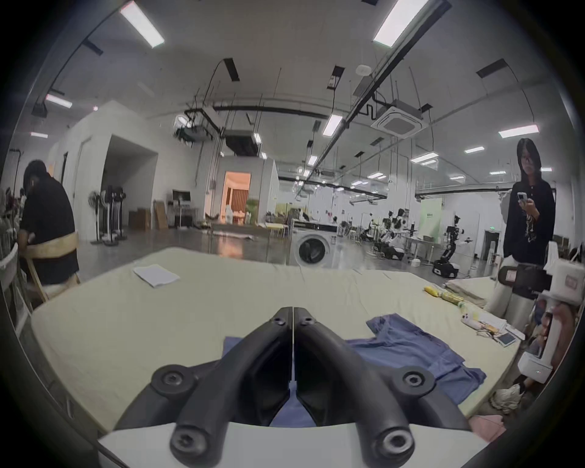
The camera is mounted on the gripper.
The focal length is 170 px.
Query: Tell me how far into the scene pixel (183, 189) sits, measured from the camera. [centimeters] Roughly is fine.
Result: around 553 cm
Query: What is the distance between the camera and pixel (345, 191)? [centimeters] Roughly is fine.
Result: around 846 cm
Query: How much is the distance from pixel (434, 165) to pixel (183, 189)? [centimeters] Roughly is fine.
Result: around 1216 cm
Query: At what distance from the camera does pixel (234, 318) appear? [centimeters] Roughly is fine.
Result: around 50 cm
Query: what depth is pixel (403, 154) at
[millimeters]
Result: around 6286 mm
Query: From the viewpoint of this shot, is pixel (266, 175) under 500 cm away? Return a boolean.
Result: false
